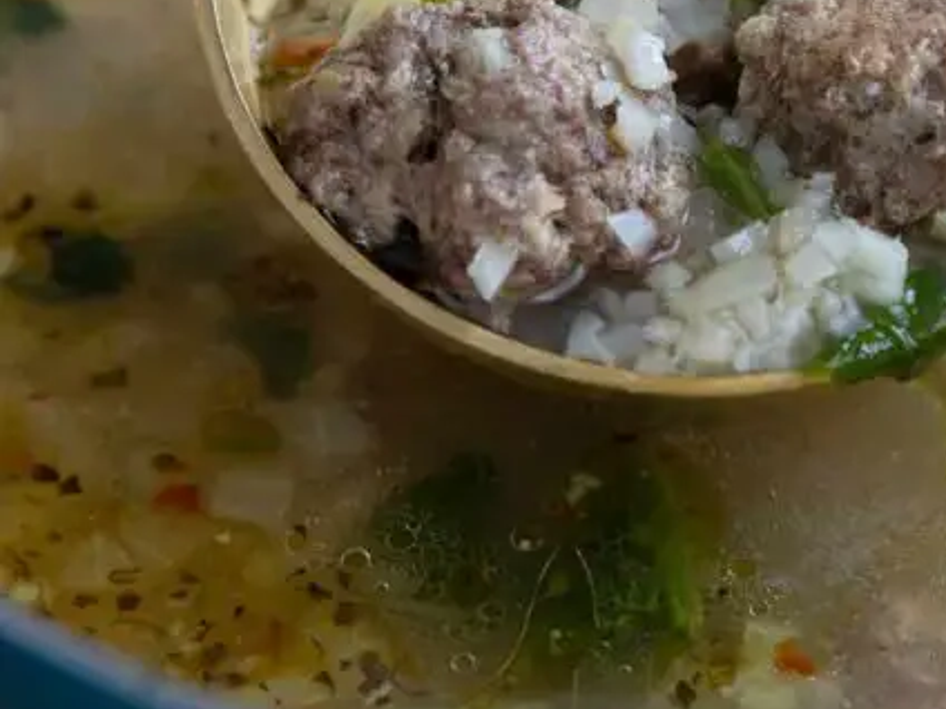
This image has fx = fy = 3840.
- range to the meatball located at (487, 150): 340 millimetres
